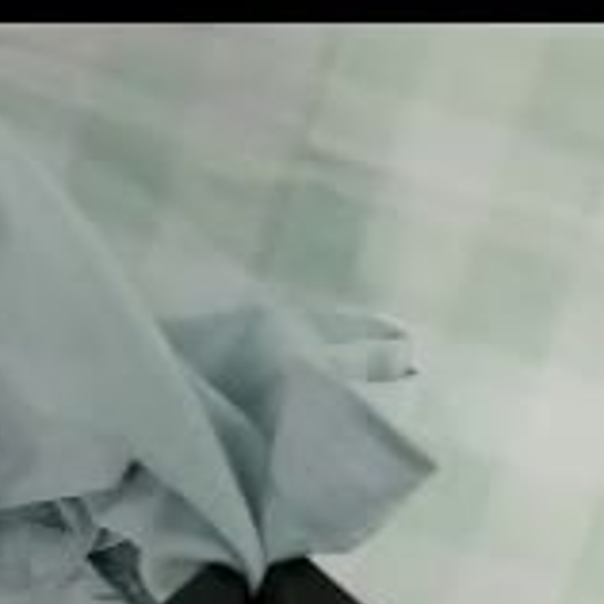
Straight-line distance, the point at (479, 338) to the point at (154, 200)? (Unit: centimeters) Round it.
The distance is about 14 cm.
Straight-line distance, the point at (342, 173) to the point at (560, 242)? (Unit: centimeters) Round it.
The distance is about 9 cm.
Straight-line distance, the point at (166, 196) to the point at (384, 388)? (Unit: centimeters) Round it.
The distance is about 11 cm.
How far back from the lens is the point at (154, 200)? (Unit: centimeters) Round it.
35 cm from the camera.
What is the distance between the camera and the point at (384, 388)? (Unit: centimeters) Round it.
It's 34 cm away.
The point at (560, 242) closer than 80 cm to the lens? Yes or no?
Yes
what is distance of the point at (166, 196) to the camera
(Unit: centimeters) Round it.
Around 35 cm.
